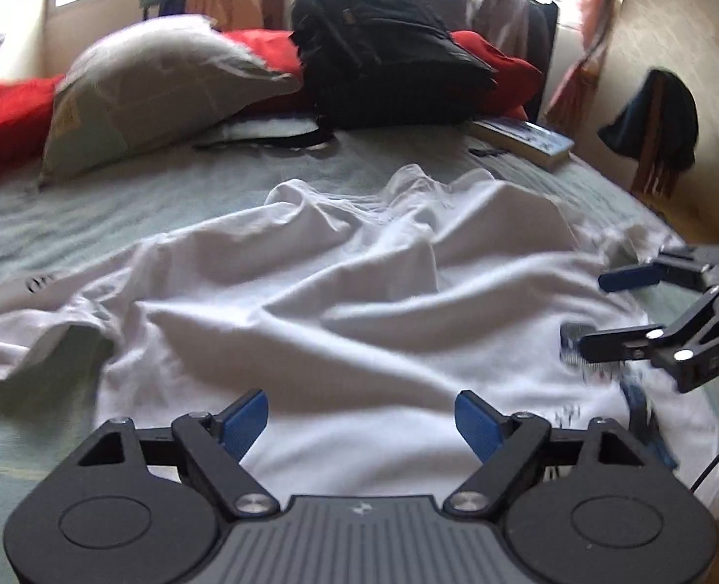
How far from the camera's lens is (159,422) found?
166 millimetres

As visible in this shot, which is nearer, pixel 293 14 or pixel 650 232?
pixel 650 232

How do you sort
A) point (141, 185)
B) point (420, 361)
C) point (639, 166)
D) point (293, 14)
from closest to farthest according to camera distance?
point (420, 361)
point (141, 185)
point (293, 14)
point (639, 166)

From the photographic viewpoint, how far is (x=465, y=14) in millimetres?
1461

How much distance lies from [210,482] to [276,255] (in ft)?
0.721

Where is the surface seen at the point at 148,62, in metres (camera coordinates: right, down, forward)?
(-0.353, -0.392, 0.450)

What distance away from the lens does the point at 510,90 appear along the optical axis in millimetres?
802

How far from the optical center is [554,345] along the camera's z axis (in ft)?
0.790

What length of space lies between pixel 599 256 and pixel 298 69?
562 mm

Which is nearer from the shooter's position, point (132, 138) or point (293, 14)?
point (132, 138)

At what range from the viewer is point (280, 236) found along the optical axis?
27.5 centimetres

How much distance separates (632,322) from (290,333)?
301 millimetres

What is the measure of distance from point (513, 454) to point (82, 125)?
0.649 meters

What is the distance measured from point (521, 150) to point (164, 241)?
2.117 ft

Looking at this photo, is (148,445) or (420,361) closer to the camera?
(148,445)

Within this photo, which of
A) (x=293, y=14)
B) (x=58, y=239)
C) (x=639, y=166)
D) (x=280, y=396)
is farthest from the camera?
(x=639, y=166)

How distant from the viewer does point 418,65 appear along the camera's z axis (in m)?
0.493

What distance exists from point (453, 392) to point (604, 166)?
1915 mm

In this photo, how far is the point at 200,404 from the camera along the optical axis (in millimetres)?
180

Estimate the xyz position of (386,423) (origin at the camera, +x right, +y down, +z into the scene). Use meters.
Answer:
(0.014, 0.070, 0.185)

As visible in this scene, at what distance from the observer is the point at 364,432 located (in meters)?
0.180

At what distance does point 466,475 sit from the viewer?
0.165 meters

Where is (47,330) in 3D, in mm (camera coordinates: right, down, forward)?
(-200, 21, 170)
